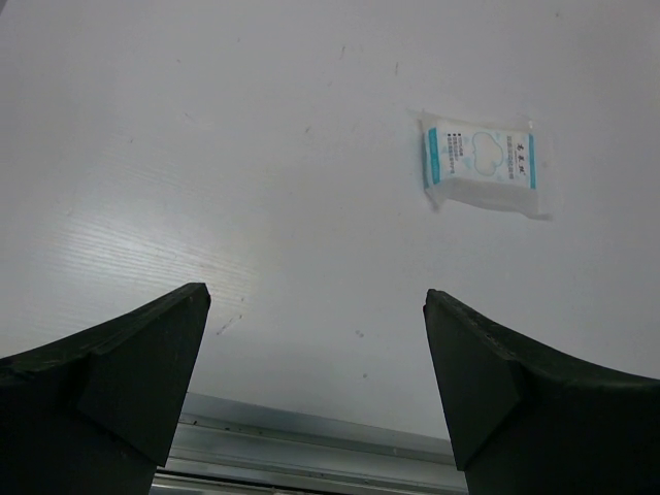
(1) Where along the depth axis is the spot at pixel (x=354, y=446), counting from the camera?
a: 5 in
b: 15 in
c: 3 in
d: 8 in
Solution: b: 15 in
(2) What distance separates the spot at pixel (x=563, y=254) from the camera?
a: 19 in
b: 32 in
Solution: a: 19 in
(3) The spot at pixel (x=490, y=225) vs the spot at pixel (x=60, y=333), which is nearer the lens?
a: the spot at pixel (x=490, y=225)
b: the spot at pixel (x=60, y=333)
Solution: b: the spot at pixel (x=60, y=333)
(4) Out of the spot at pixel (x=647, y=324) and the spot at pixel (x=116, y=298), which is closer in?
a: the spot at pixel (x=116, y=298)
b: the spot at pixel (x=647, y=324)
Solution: a: the spot at pixel (x=116, y=298)
